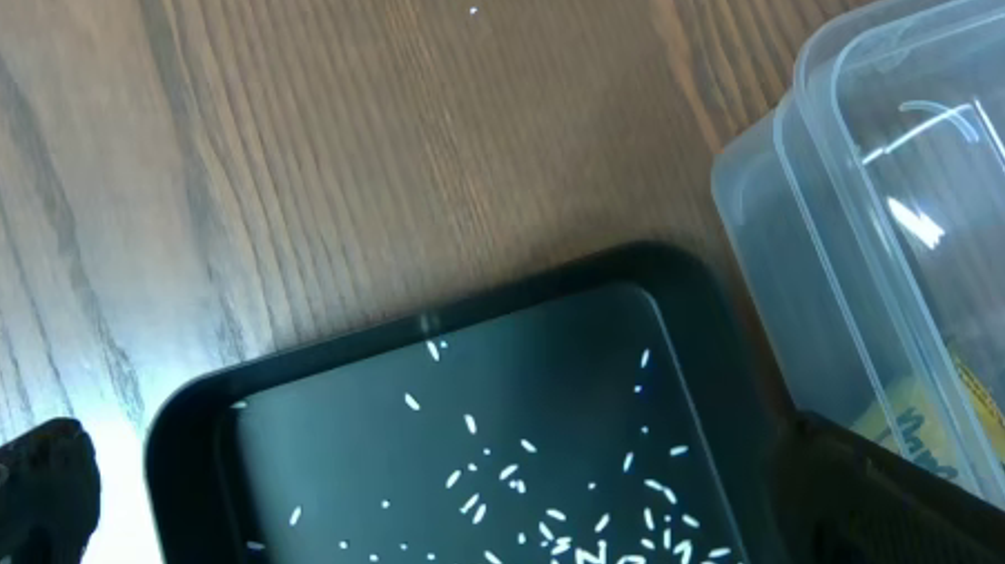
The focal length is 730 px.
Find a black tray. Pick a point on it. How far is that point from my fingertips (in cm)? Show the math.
Where the fingertips would meet: at (419, 457), depth ≈ 9.5 cm
Black tray: at (295, 433), depth ≈ 25.7 cm
Ahead = object depth − fingertip depth = 25.7 − 9.5 = 16.2 cm
Right of the fingertips ≈ -4.6 cm
Down from the fingertips ≈ 4.9 cm
Total distance = √(ahead² + right² + down²) = √(16.2² + (-4.6)² + 4.9²) = 17.5 cm
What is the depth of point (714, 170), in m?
0.28
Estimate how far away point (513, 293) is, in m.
0.26
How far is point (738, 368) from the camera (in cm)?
24.3
